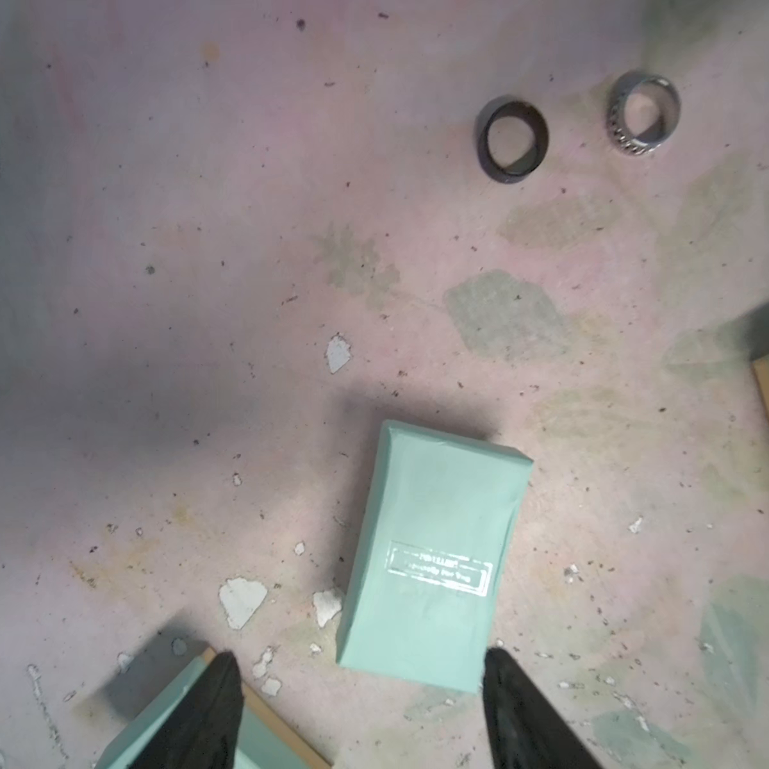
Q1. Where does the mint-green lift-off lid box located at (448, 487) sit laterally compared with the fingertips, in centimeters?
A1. 2.9 centimeters right

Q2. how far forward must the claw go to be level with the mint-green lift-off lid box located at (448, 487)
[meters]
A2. ~0.052 meters

